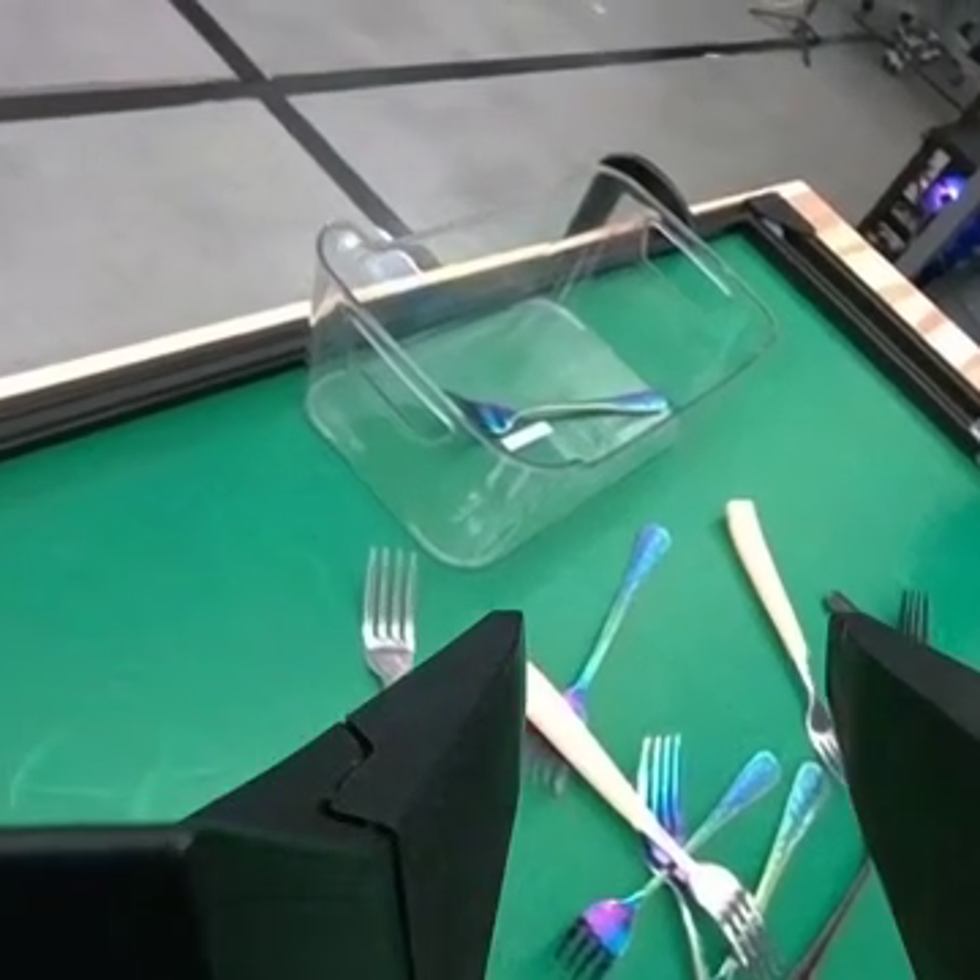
The picture puts the thin fork at (390,573) at a depth of 0.445 metres.
For alignment with the thin fork at (390,573), the direction of travel is left.
